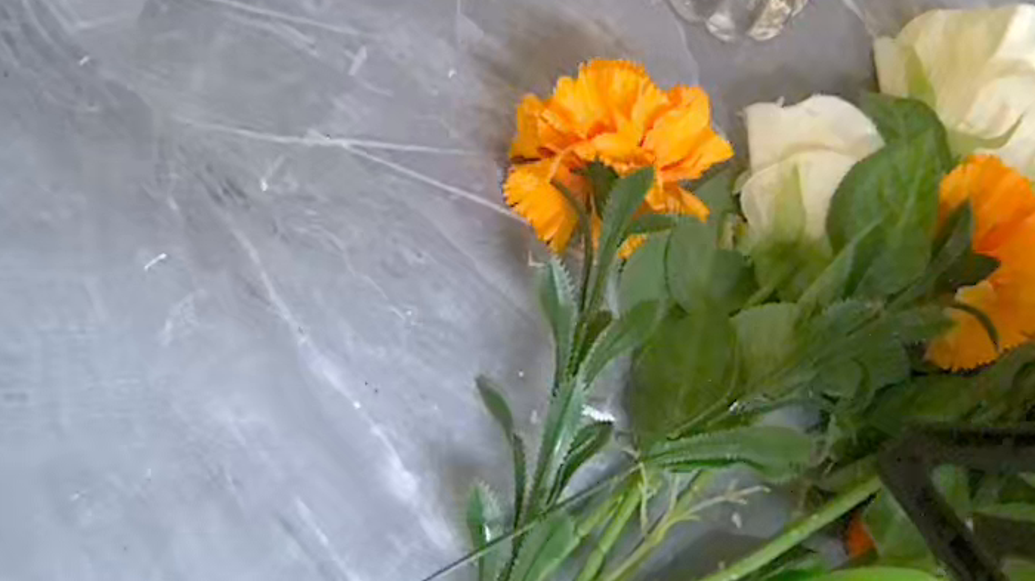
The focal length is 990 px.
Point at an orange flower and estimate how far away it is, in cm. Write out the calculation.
Pixel: (612, 120)
Edge pixels: (512, 166), (712, 126)
Size in the image = √((712 - 512)² + (166 - 126)²) = 204 px
Actual size ≈ 6.6 cm
Depth = focal length × actual size / size in the image = 990 × 6.6 / 204 = 32.0 cm
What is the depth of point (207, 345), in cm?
28.7
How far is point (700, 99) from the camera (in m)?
0.318
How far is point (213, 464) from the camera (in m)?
0.282
